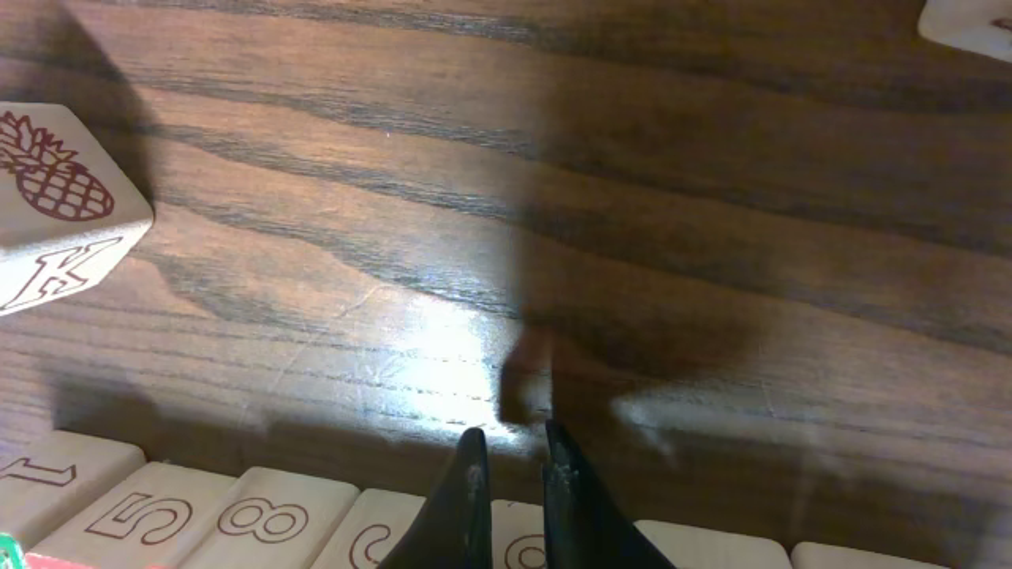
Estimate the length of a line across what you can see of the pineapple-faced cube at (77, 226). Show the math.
Actual size ≈ 3.7 cm
Edges: (77, 117), (77, 293)
Apparent size = 293 - 117 = 176 px
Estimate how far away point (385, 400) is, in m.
0.111
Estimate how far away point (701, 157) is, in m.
0.083
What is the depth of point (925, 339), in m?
0.084
